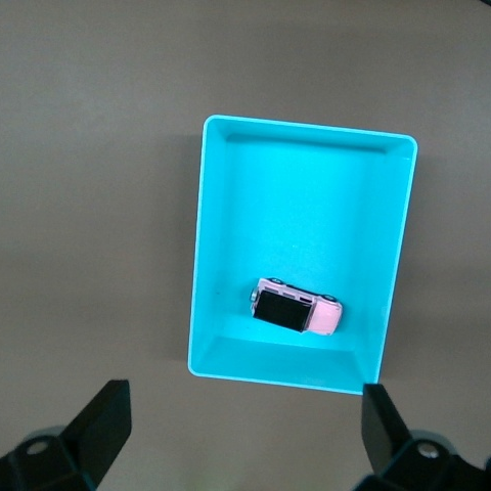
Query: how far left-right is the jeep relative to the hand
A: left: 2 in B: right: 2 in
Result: B: right: 2 in
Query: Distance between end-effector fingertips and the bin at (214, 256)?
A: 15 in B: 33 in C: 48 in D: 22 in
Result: A: 15 in
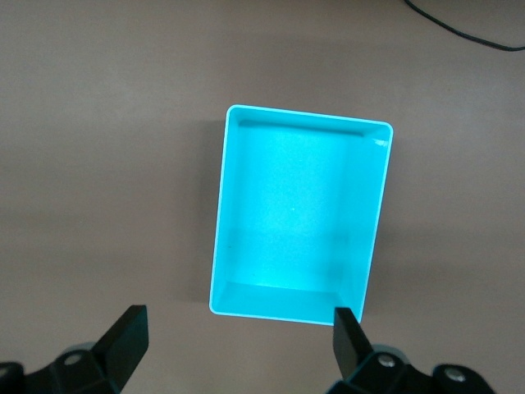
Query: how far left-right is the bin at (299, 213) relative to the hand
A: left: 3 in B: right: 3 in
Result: B: right: 3 in
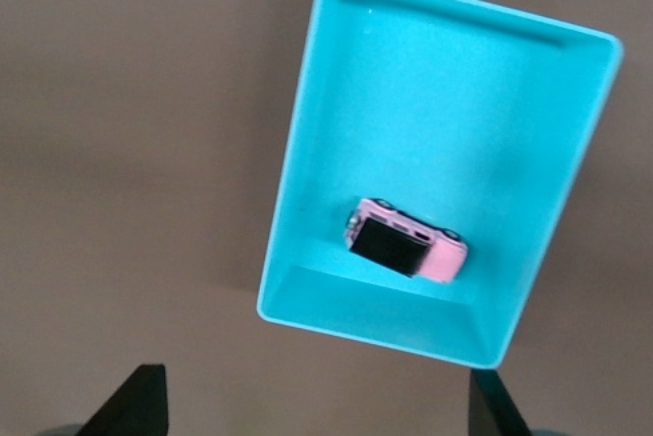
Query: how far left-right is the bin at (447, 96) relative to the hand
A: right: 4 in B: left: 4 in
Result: A: right: 4 in
